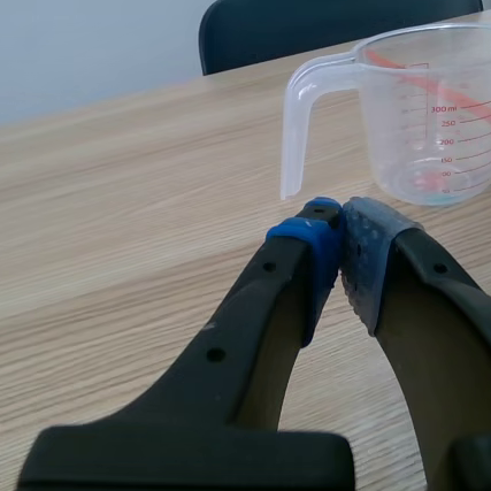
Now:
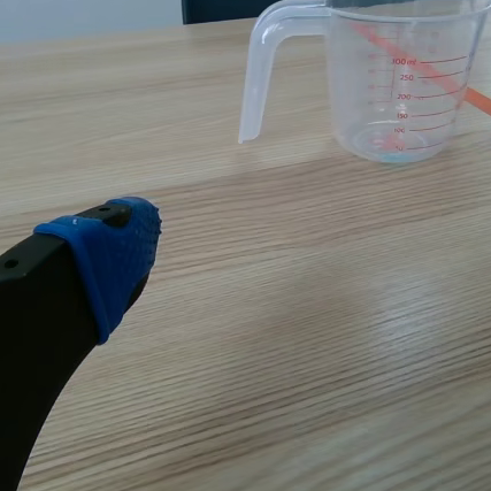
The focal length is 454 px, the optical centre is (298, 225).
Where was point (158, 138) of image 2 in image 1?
[199, 201]
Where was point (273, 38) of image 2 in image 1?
[308, 97]
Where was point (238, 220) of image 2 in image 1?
hidden
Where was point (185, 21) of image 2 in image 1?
[205, 72]
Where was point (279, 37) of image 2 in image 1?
[314, 95]
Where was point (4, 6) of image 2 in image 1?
[32, 76]
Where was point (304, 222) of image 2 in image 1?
hidden
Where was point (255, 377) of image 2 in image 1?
hidden
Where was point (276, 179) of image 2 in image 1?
hidden
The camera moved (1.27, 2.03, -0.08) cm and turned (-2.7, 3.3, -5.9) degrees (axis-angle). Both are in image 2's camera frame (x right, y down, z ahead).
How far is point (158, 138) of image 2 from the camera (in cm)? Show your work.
Match in image 1: (199, 201)
Lens distortion: small
With the camera's turn undone = (199, 201) rotated by (2.7, -3.3, 5.9) degrees = (175, 167)
Parallax in y = 167 - 138 = 29 px
Pixels from centre = 167 - 225 = -58 px
Depth = (focal length * move down - pixels from centre * move ahead) / parallax = (454 * 2.03 - (-58) * (-0.08)) / 29 = (921.62 - 4.64) / 29 = 916.98 / 29 = 31.6 cm
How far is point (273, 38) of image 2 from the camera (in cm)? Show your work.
Match in image 1: (308, 97)
Lens distortion: small
With the camera's turn undone = (308, 97) rotated by (2.7, -3.3, 5.9) degrees = (296, 74)
Parallax in y = 74 - 38 = 36 px
Pixels from centre = 74 - 225 = -151 px
Depth = (focal length * move down - pixels from centre * move ahead) / parallax = (454 * 2.03 - (-151) * (-0.08)) / 36 = (921.62 - 12.08) / 36 = 909.54 / 36 = 25.3 cm
